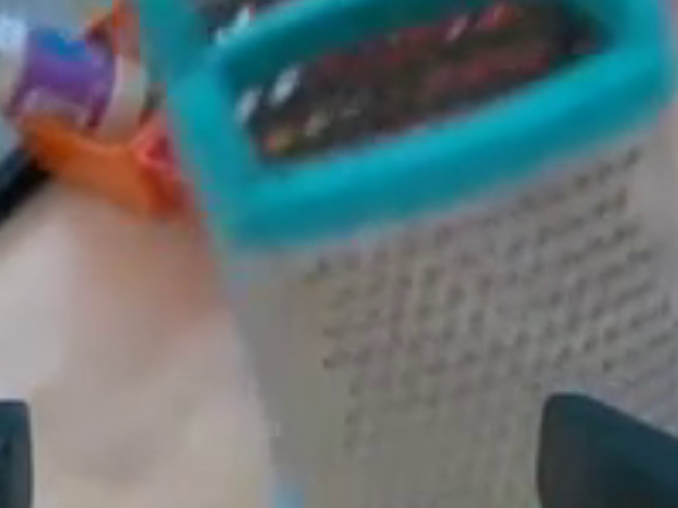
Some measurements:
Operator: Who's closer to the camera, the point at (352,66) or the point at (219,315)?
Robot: I'd say the point at (352,66).
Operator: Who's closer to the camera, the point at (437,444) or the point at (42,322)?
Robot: I'd say the point at (437,444).
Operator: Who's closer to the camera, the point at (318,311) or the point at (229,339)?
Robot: I'd say the point at (318,311).
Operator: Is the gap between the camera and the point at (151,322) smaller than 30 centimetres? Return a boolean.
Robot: False
